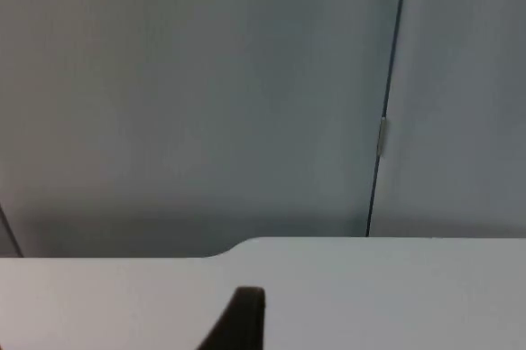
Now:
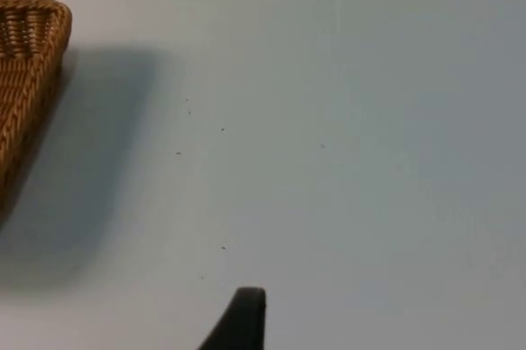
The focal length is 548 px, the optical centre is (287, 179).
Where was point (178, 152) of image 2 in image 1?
out of view
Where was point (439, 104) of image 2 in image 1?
out of view
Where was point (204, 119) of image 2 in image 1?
out of view
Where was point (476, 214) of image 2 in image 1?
out of view
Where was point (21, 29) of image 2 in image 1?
out of view
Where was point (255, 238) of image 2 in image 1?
out of view
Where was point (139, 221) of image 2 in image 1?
out of view
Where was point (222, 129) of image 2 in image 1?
out of view
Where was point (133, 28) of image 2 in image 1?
[85, 340]
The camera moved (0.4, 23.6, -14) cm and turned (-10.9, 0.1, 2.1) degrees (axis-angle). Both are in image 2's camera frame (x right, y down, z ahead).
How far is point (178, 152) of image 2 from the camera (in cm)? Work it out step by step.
In image 1: out of view, so can't triangulate
Depth ≈ 52.0 cm
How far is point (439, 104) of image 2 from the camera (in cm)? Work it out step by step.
In image 1: out of view, so can't triangulate
Depth ≈ 55.5 cm
